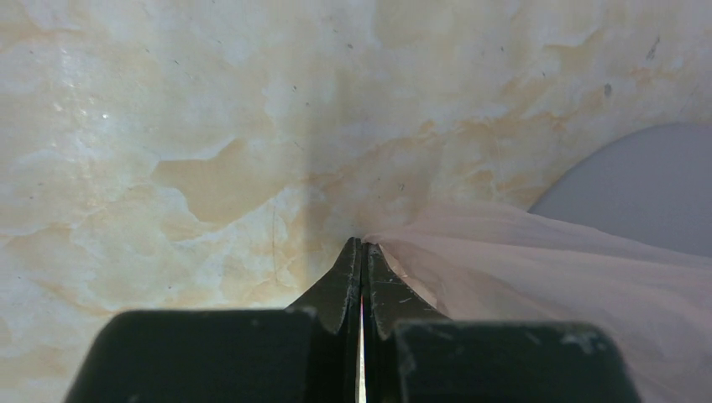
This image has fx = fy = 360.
Work out how far the spot at (167, 95) is from the camera's viewpoint. Measure in inches. Reply in plain English.
=> Looks like 4.4 inches.
Tell me the depth offset from the spot at (468, 39) to the spot at (471, 285). Measure in inches. Reply in plain English.
=> Estimated 1.1 inches.
Please determine whether the spot at (501, 223) is closer to the camera than the spot at (25, 121). Answer yes or no.
=> no
What's the z-distance of the spot at (30, 190) from the camera? Measure in inches. Reply in plain English.
=> The depth is 4.4 inches.
Distance from the spot at (501, 223) to the spot at (468, 39)? Measure in inches. Reply in plain English.
=> About 3.2 inches.
